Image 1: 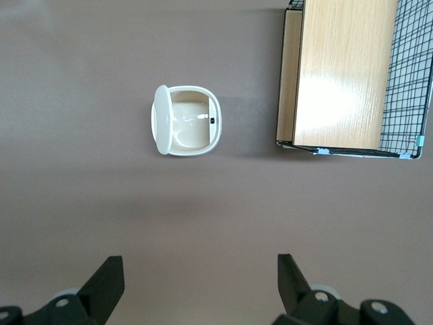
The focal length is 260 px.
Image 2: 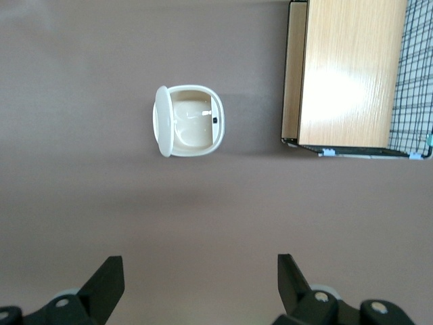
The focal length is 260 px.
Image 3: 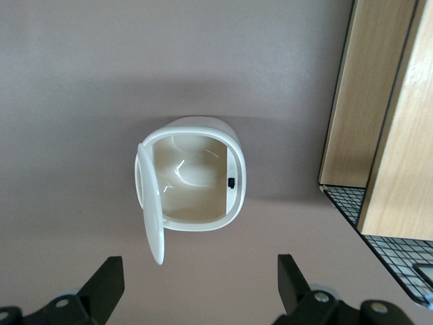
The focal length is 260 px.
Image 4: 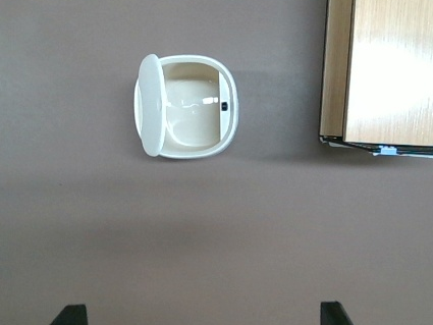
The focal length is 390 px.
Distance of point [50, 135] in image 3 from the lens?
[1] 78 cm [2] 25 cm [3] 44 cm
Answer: 3
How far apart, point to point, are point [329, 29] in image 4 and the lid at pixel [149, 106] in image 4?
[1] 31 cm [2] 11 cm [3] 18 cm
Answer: 1
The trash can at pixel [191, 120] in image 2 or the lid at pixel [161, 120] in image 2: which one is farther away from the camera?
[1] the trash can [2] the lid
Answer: 1
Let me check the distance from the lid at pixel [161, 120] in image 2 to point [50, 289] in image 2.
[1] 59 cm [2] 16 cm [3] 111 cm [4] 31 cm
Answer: 1
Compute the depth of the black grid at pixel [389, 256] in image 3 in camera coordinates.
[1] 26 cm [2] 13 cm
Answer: 1
